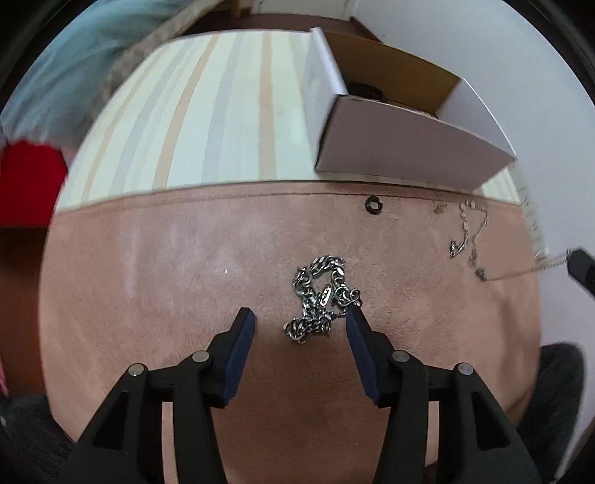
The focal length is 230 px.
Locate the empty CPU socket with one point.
Empty CPU socket not found.
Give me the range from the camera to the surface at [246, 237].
13.9 cm.
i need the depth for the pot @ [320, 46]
Not in this picture.
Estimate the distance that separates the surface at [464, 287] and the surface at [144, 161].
28.2 cm.
